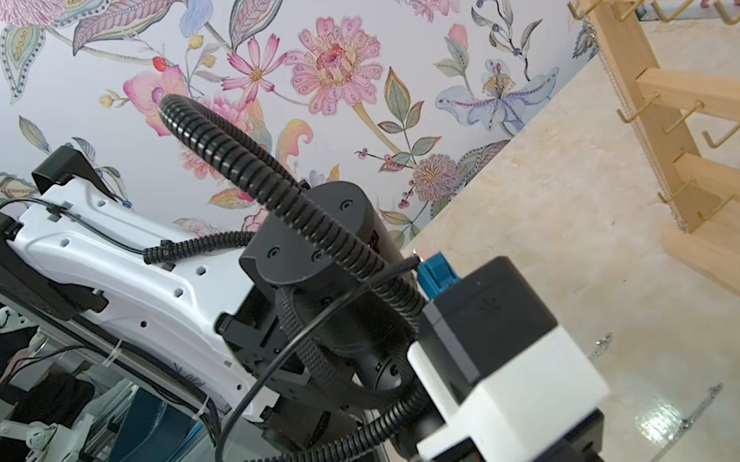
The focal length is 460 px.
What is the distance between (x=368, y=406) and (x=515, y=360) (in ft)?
0.377

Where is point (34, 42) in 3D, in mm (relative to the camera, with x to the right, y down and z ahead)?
(-436, -230, 644)

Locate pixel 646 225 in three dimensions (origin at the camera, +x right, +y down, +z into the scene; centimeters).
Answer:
(30.8, -0.6, 49.3)

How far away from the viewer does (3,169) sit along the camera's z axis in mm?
684

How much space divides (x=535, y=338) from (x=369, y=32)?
705mm

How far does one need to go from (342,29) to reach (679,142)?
512 mm

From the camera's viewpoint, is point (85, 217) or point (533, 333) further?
point (85, 217)

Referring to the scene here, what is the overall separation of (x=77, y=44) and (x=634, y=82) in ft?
2.238

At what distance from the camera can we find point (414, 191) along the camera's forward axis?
84.7cm

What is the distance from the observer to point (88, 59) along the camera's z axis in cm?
66.4

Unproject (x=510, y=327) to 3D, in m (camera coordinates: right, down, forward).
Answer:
(0.036, 0.023, 0.115)

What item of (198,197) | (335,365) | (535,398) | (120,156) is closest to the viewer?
(535,398)

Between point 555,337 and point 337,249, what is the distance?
0.079 metres

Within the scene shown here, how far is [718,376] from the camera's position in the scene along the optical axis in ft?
1.157

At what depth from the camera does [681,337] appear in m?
0.391

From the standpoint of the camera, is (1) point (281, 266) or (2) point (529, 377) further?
(1) point (281, 266)

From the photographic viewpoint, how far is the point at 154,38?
2.209 ft

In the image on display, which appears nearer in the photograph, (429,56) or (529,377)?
(529,377)

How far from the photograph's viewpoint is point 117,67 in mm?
675

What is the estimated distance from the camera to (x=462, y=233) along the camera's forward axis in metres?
0.725

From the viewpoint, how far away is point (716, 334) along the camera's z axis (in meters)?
0.373

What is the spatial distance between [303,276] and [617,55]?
1.028 feet

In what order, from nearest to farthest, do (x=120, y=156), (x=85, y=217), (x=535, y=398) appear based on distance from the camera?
(x=535, y=398) < (x=85, y=217) < (x=120, y=156)
